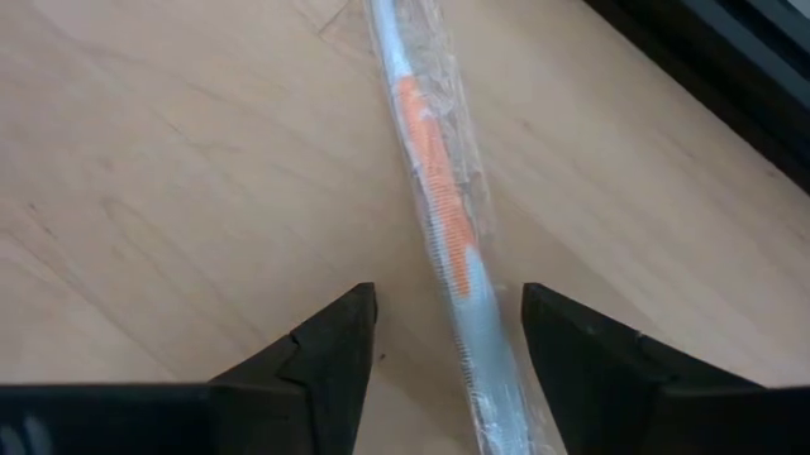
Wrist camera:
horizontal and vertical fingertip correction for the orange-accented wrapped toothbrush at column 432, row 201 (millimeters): left 4, then up 24
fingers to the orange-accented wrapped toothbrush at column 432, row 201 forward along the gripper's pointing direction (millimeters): 10
